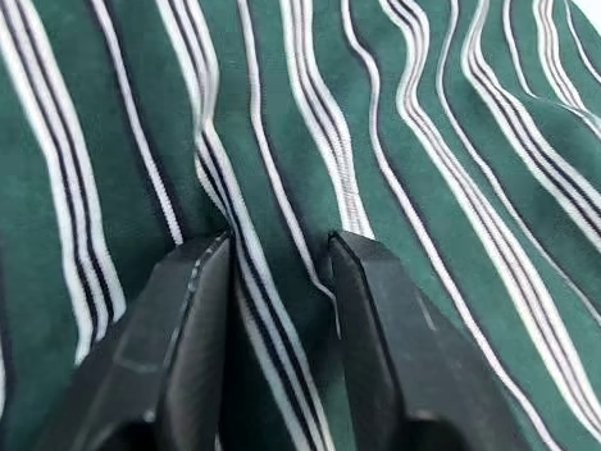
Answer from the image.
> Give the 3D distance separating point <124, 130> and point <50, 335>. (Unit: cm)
~5 centimeters.
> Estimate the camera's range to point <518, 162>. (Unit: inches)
~5 inches.
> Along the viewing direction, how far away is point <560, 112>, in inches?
~6 inches.
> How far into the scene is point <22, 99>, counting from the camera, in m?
~0.08 meters.
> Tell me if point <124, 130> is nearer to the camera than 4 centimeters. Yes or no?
No.
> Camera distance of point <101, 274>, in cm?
~8 centimeters.
